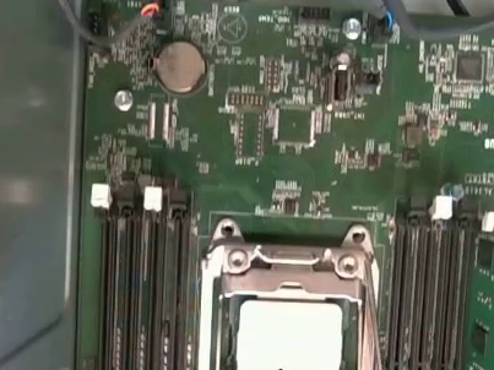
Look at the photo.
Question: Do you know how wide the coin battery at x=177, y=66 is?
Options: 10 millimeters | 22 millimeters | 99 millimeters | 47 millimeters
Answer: 22 millimeters

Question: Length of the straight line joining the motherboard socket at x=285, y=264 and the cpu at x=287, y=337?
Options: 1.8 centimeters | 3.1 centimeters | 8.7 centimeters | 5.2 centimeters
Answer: 3.1 centimeters

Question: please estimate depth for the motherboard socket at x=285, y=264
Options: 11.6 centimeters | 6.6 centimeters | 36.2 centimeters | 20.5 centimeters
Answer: 20.5 centimeters

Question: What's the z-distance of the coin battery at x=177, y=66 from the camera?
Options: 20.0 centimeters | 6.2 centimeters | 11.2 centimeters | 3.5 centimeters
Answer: 20.0 centimeters

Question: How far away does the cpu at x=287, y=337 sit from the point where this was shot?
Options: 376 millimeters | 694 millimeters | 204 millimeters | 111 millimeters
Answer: 204 millimeters

